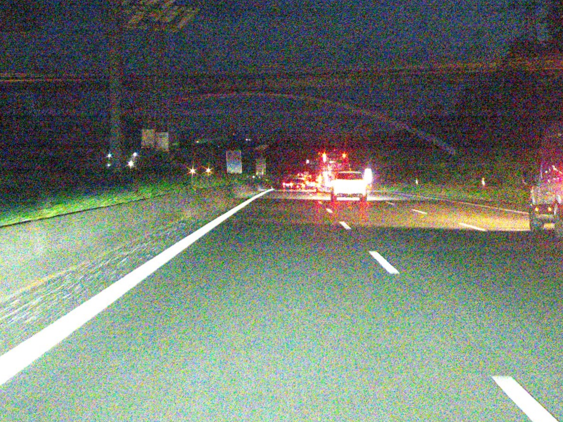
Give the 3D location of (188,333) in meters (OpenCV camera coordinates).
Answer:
(-0.84, 1.10, 14.45)

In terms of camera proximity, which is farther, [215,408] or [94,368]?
[94,368]

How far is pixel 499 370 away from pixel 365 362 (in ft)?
3.53

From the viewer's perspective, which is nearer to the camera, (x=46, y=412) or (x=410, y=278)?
(x=46, y=412)

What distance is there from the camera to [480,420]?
9.53 m

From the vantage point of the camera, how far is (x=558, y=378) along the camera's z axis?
1155 cm

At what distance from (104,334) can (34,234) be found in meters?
6.13

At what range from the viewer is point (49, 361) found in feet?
40.9

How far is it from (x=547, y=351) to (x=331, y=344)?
1.83m

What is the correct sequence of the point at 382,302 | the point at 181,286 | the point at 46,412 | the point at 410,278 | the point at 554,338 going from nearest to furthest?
1. the point at 46,412
2. the point at 554,338
3. the point at 382,302
4. the point at 181,286
5. the point at 410,278

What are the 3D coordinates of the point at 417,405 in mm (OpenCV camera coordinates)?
(867, 1234, 10159)

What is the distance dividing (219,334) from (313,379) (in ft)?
9.76

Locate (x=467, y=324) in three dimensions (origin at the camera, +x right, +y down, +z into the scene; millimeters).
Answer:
(1803, 1095, 15451)

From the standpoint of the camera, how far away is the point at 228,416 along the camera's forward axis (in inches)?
380

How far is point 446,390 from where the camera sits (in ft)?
35.7

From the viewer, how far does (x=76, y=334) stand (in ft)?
47.1

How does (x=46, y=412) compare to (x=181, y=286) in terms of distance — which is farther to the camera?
(x=181, y=286)

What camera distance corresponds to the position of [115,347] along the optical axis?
527 inches

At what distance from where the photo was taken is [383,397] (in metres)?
10.5

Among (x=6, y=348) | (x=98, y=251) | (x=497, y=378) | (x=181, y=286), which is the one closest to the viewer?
(x=497, y=378)

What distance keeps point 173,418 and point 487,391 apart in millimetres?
2353

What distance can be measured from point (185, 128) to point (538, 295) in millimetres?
38571

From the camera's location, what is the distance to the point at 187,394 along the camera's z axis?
10.6m
